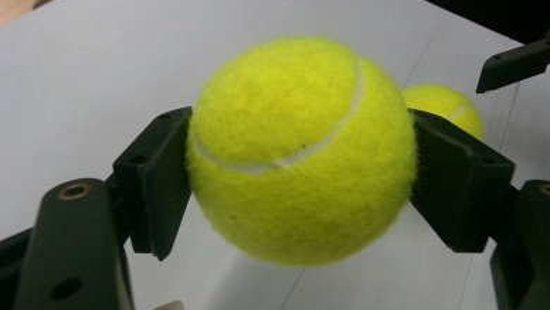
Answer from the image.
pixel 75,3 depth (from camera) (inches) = 10.8
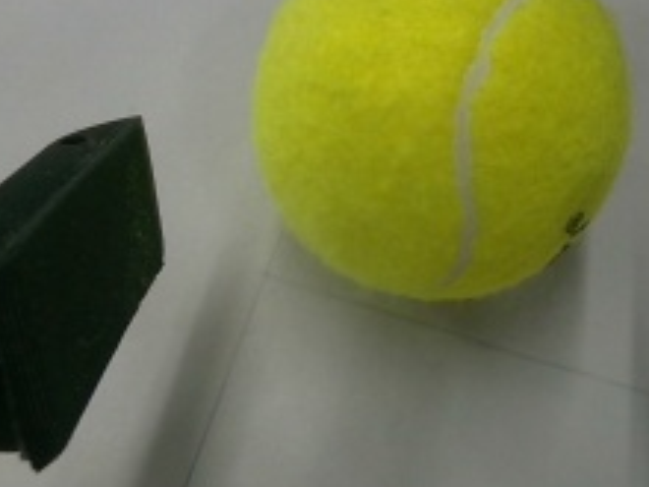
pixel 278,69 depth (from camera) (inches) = 3.9
